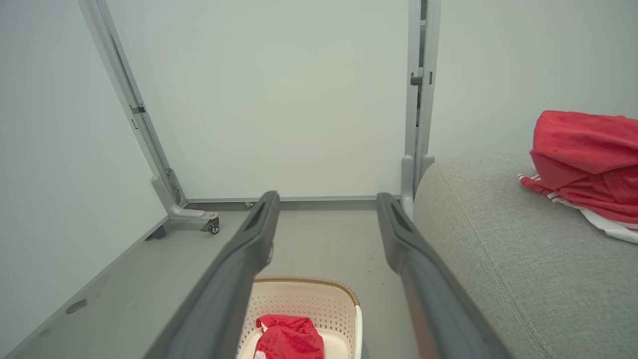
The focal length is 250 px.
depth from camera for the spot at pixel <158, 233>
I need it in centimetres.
Close to 100.1 cm.
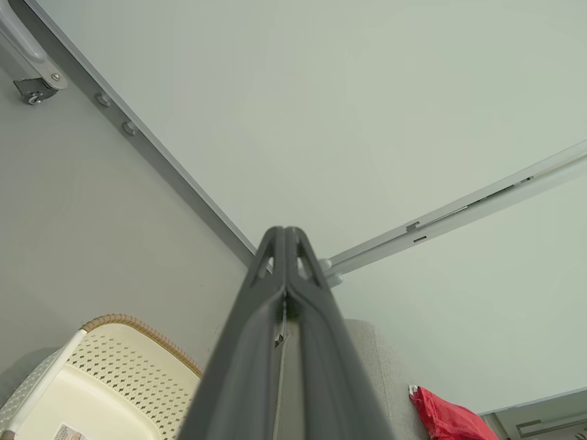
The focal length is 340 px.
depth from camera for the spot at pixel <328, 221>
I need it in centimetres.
Close to 88.7 cm.
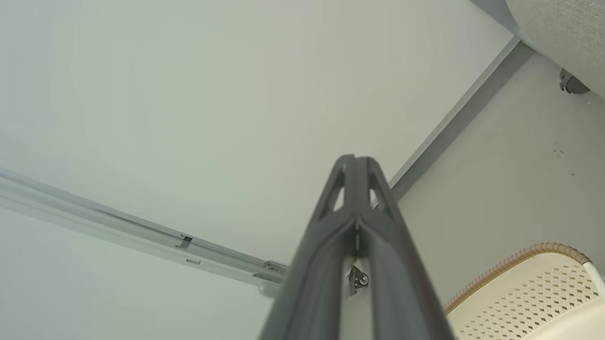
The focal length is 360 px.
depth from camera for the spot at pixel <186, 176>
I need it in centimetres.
Close to 98.3 cm.
